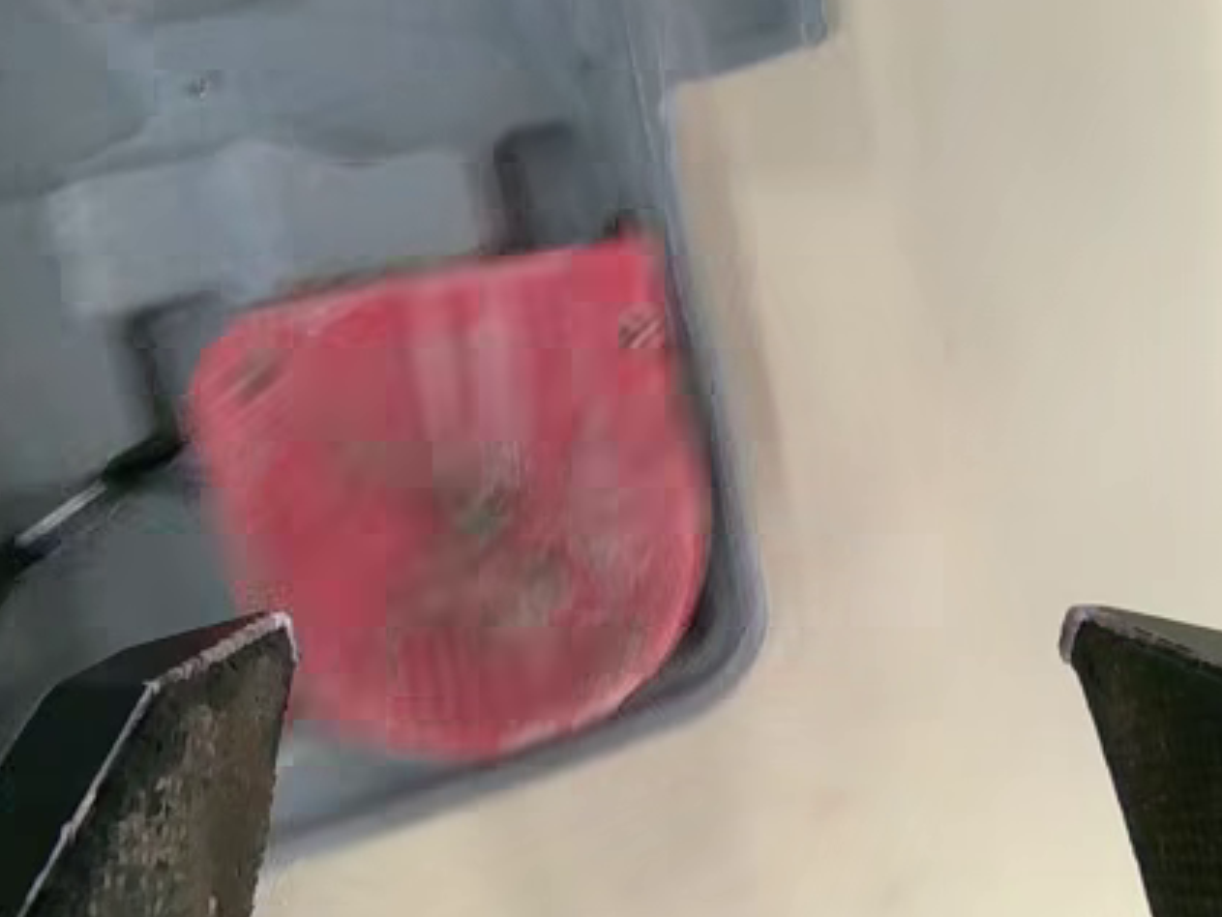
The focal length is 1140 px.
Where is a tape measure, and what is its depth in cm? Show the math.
Location: (471, 538)
Edge pixels: (409, 273), (507, 751)
Size in pixels = sqrt((507 - 409)^2 + (751 - 273)^2) = 488 px
Real size: about 6.0 cm
Distance from the camera = focal length * real size / size in pixels = 1140 * 6.0 / 488 = 14.0 cm
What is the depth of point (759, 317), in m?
0.172
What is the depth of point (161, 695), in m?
0.072
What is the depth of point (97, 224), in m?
0.140
